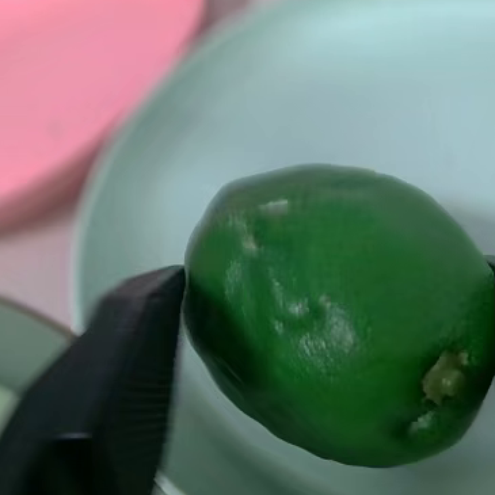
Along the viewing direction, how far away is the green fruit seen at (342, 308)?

0.081 meters.

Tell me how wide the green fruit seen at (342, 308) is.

0.059 meters.

